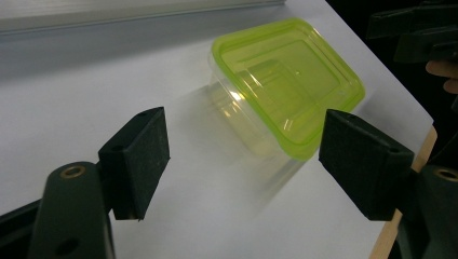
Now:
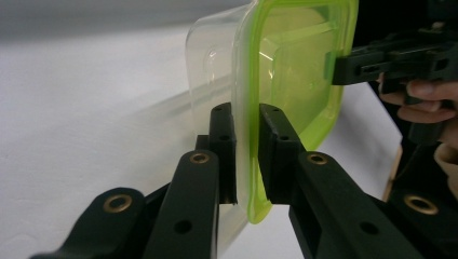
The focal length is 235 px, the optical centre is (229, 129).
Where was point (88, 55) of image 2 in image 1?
[159, 64]
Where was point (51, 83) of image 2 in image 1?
[141, 83]
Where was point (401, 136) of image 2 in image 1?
[432, 120]
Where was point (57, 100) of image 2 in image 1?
[145, 93]
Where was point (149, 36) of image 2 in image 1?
[197, 48]
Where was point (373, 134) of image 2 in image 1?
[399, 118]
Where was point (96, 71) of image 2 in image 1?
[166, 74]
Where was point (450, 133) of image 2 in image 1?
out of view
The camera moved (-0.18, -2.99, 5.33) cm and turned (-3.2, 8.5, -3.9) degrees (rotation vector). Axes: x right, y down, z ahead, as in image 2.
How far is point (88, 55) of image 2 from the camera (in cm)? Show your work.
Same point in image 1: (159, 64)
Lens distortion: small
Corrected for the turn = (159, 64) rotated by (3.2, -8.5, 3.9) degrees = (123, 39)
Disparity in x = 123 - 88 = 35 px
Pixels from centre = 123 - 229 = -106 px
Depth = (focal length × move right - pixels from centre × move ahead) / disparity = (235 × (-0.18) - (-106) × 5.33) / 35 = (-42.3 - (-564.98)) / 35 = 522.68 / 35 = 14.9 cm
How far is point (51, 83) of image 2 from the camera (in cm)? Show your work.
Same point in image 1: (141, 83)
Lens distortion: small
Corrected for the turn = (141, 83) rotated by (3.2, -8.5, 3.9) degrees = (101, 58)
Disparity in x = 101 - 51 = 50 px
Pixels from centre = 101 - 229 = -128 px
Depth = (focal length × move right - pixels from centre × move ahead) / disparity = (235 × (-0.18) - (-128) × 5.33) / 50 = (-42.3 - (-682.24)) / 50 = 639.94 / 50 = 12.8 cm
